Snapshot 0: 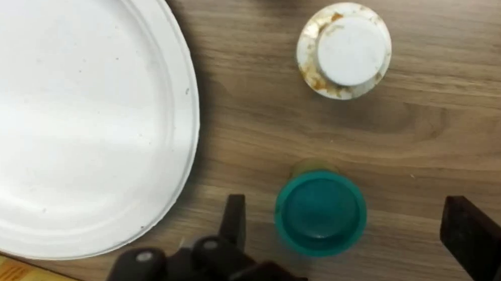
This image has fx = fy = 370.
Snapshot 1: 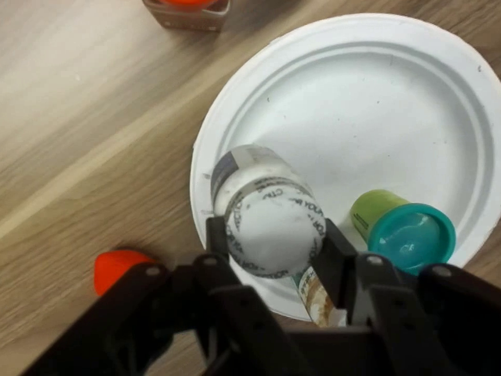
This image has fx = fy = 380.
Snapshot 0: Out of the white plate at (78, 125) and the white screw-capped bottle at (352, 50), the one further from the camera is the white plate.
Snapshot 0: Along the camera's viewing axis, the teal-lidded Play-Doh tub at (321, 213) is 20.5cm out.
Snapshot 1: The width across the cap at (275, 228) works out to 3.9cm.
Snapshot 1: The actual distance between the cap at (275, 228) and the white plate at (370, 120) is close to 15.8cm.
